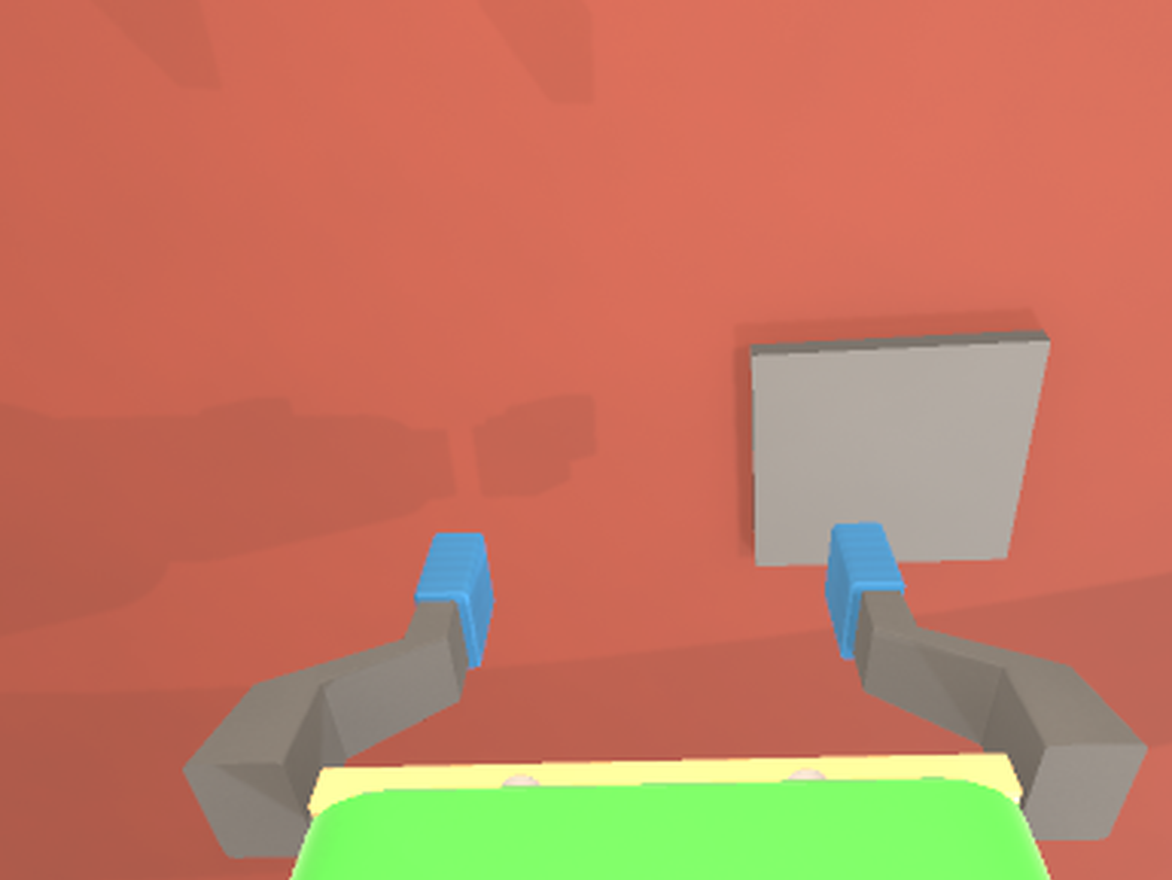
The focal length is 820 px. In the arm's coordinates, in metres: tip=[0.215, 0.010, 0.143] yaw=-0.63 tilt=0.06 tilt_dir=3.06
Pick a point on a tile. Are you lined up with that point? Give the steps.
Tile: pixel (893, 443)
Going straight down, the gripper lands at: (667, 369)
Error right in the picture ≈ 0.057 m
Error up in the picture ≈ -0.018 m
Picture right, in the arm's axes = (cos(yaw), sin(yaw)) = (cos(-0.63), sin(-0.63)) = (0.808, -0.589)
Picture up, in the arm's axes = (-sin(yaw), cos(yaw)) = (0.589, 0.808)
Move = error right × picture right + error up × picture up = 0.057 × (0.808, -0.589) + (-0.018) × (0.589, 0.808) = (0.035, -0.048) m
Target = tip + move = (0.215, 0.010) + (0.035, -0.048) = (0.250, -0.038) m
Length of the move = √(0.035² + (-0.048)²) = 0.059 m
Lined up (within 0.02 m)? 0.059 ≥ 0.02, so no
